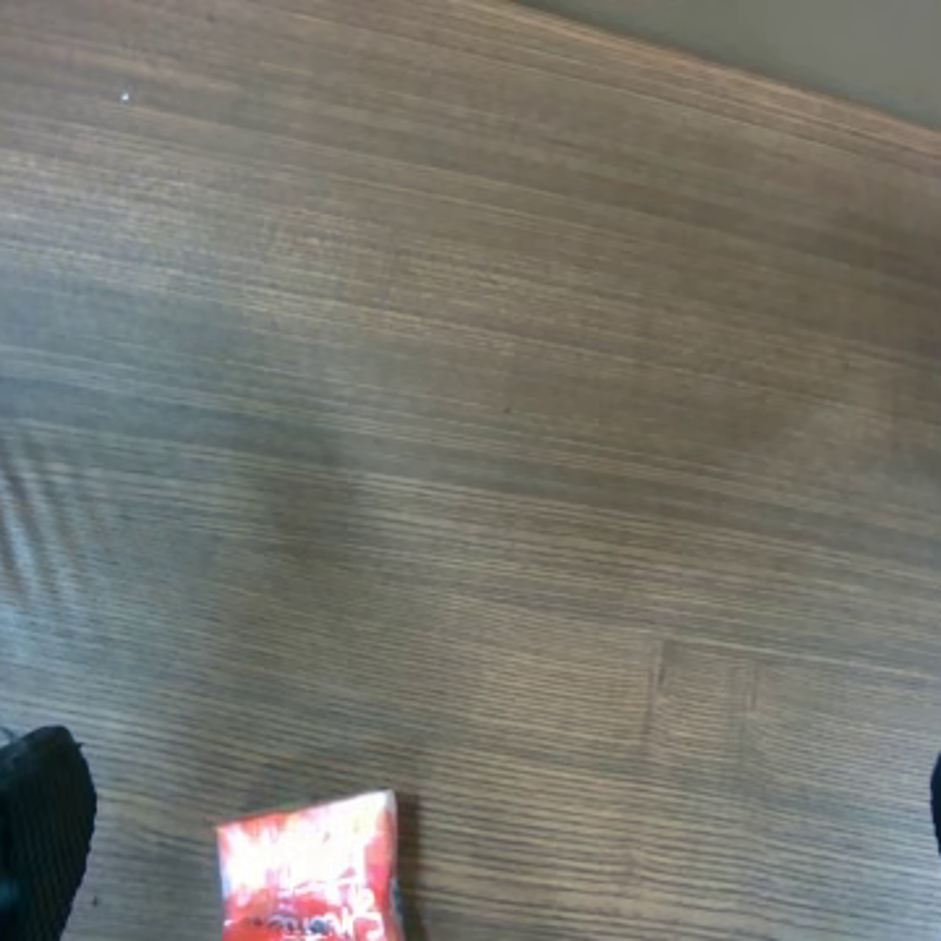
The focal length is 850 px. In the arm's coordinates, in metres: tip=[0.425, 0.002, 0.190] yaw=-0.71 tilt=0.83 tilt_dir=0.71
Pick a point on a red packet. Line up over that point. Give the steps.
Red packet: pixel (309, 858)
Where the gripper would land: (411, 783)
Gap right in the image ≈ -0.029 m
Gap up in the image ≈ -0.021 m
Image right, in the arm's axes = (cos(yaw), sin(yaw)) = (cos(-0.71), sin(-0.71)) = (0.758, -0.652)
Image up, in the arm's axes = (-sin(yaw), cos(yaw)) = (0.652, 0.758)
Move = gap right × image right + gap up × image up = -0.029 × (0.758, -0.652) + (-0.021) × (0.652, 0.758) = (-0.036, 0.003) m
Goal = tip + move = (0.425, 0.002) + (-0.036, 0.003) = (0.389, 0.005) m
Distance to move = √((-0.036)² + 0.003²) = 0.036 m
Lined up before the move (within 0.02 m)? 0.036 ≥ 0.02, so no
